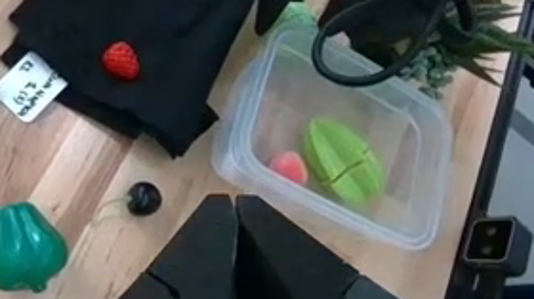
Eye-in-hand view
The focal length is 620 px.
The red berry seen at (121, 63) stays put; if you carried the white tag there, would you move it right or left across the image?
right
From this view, does the white tag appear wider than 3 centimetres?
yes
